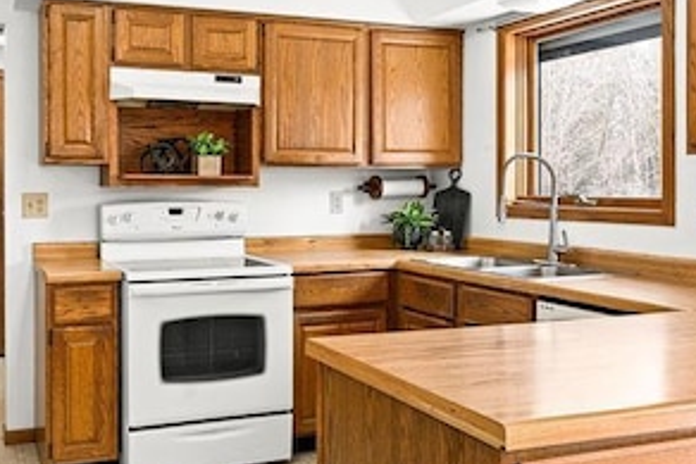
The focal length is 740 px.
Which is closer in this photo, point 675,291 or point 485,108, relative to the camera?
point 675,291

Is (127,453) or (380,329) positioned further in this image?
(380,329)

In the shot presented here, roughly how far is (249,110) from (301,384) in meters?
1.36

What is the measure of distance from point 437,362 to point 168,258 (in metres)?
2.39

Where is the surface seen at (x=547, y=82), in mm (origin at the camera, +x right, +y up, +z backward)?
(981, 774, -3953)

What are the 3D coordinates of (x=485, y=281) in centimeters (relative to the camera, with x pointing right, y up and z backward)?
(53, -19, -315)

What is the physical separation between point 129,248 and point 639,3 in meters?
2.51

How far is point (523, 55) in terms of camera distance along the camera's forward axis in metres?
3.99

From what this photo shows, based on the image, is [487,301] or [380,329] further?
[380,329]

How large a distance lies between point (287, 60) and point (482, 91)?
110 centimetres

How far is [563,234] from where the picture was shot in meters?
3.62

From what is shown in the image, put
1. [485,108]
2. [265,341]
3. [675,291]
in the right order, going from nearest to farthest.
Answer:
[675,291] → [265,341] → [485,108]

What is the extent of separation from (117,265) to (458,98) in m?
2.09

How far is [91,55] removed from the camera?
3.24 meters

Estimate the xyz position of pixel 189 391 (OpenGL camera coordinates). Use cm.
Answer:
(-69, -68, -317)

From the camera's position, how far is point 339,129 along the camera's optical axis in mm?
3880

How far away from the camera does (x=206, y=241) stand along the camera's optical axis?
374cm

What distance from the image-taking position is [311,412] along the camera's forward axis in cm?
358

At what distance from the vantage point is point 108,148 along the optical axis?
3.31 meters

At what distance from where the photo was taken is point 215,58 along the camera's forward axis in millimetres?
3537

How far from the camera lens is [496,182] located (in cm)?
404

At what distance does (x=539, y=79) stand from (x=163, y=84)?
193 cm

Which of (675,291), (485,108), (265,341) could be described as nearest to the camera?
(675,291)
